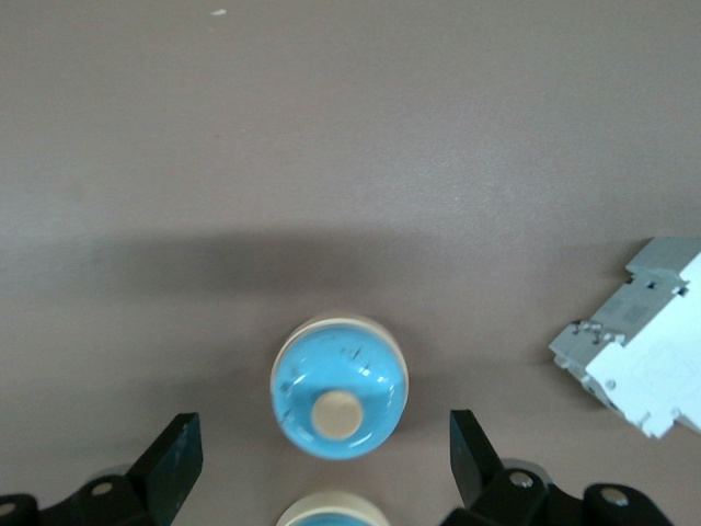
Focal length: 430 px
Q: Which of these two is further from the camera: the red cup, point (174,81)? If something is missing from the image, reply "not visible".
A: not visible
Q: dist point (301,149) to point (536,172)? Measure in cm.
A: 10.9 cm
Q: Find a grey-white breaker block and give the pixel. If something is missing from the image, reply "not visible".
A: (641,340)
